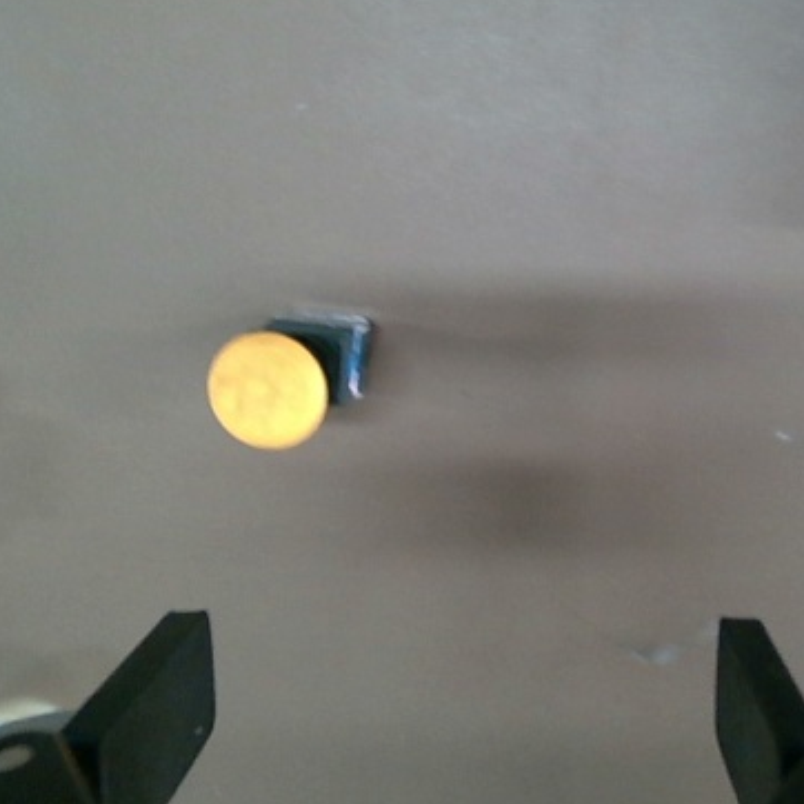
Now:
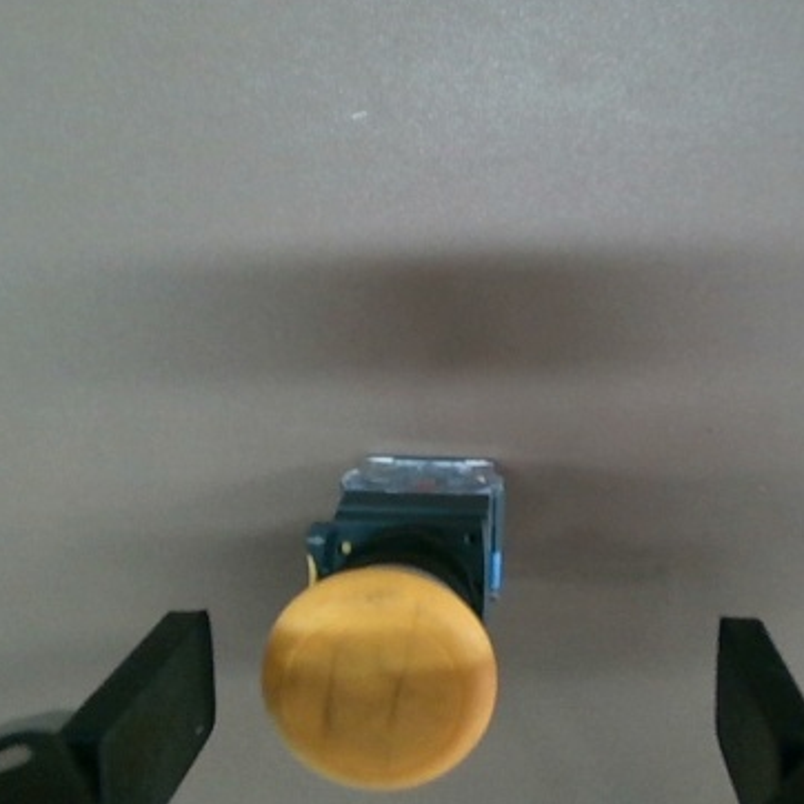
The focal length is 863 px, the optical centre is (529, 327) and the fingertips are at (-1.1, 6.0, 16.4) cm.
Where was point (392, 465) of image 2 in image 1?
[307, 315]
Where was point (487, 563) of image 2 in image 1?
[345, 362]
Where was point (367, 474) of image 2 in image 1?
[290, 316]
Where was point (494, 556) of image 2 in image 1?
[352, 363]
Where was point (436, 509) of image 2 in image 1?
[323, 330]
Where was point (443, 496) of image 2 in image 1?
[330, 326]
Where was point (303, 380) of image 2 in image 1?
[259, 260]
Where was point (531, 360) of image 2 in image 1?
[394, 259]
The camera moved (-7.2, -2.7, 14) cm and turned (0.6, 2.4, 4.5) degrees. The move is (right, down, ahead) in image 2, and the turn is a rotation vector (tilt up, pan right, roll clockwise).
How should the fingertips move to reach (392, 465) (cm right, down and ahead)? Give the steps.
In image 1: (307, 315)
Lens distortion: small
Corrected for the turn = (307, 315) rotated by (-0.6, -2.4, -4.5) degrees = (268, 343)
Parallax in x = 268 − 392 = -124 px
Pixels from centre = 268 − 529 = -261 px
Depth = (focal length × move right − pixels from centre × move ahead) / parallax = (863 × (-7.2) − (-261) × 14) / (-124) = (-6213.6 − (-3654)) / (-124) = -2559.6 / (-124) = 20.6 cm
Right of the camera = (x − centre x) × depth / focal length = (392 − 529) × 20.6 / 863 = -3.3 cm
Down from the camera = (y − centre y) × depth / focal length = (465 − 327) × 20.6 / 863 = 3.3 cm
Offset = (right, down, depth) − fingertips = (-3.3, 3.3, 20.6) − (-1.1, 6.0, 16.4) = (-2.2, -2.7, 4.2) cm
Would closing now pinch that exact spot? no
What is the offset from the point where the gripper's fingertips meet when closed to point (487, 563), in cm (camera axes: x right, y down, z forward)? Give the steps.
In image 1: (345, 362)
Lens distortion: small
Corrected for the turn = (345, 362) rotated by (-0.6, -2.4, -4.5) degrees = (310, 387)
Parallax in x = 310 − 487 = -177 px
Pixels from centre = 310 − 529 = -219 px
Depth = (focal length × move right − pixels from centre × move ahead) / parallax = (863 × (-7.2) − (-219) × 14) / (-177) = (-6213.6 − (-3066)) / (-177) = -3147.6 / (-177) = 17.8 cm
Right of the camera = (x − centre x) × depth / focal length = (487 − 529) × 17.8 / 863 = -0.9 cm
Down from the camera = (y − centre y) × depth / focal length = (563 − 327) × 17.8 / 863 = 4.9 cm
Offset = (right, down, depth) − fingertips = (-0.9, 4.9, 17.8) − (-1.1, 6.0, 16.4) = (0.2, -1.1, 1.4) cm
Would closing now pinch that exact spot? maybe
